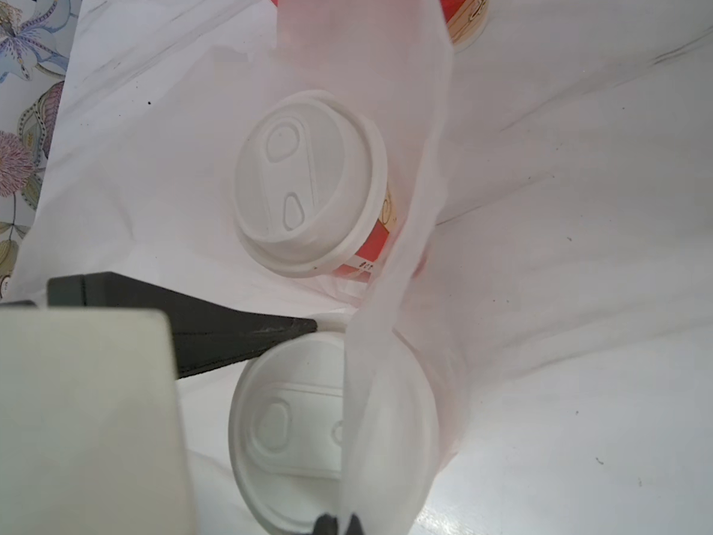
What's the grasp width for the cup at pixel (314, 214)?
Answer:
7.6cm
Let me know the depth of the cup at pixel (314, 214).
Answer:
18.0cm
